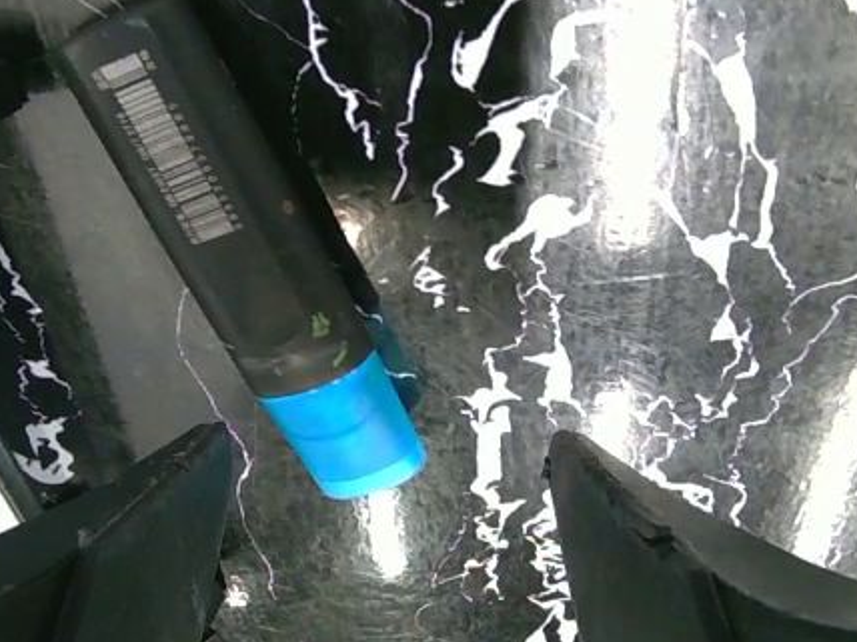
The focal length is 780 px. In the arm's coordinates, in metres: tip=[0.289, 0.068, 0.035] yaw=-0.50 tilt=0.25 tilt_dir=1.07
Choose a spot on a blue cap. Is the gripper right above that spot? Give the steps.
Blue cap: at (347, 427)
Where the gripper would land: (392, 393)
Error right in the image ≈ -0.009 m
Error up in the image ≈ -0.006 m
Image right, in the arm's axes = (cos(yaw), sin(yaw)) = (cos(-0.50), sin(-0.50)) = (0.878, -0.479)
Image up, in the arm's axes = (-sin(yaw), cos(yaw)) = (0.479, 0.878)
Move = error right × image right + error up × image up = -0.009 × (0.878, -0.479) + (-0.006) × (0.479, 0.878) = (-0.011, -0.001) m
Target = tip + move = (0.289, 0.068) + (-0.011, -0.001) = (0.278, 0.067) m
Length of the move = √((-0.011)² + (-0.001)²) = 0.011 m
Lined up (within 0.02 m)? 0.011 < 0.02, so yes
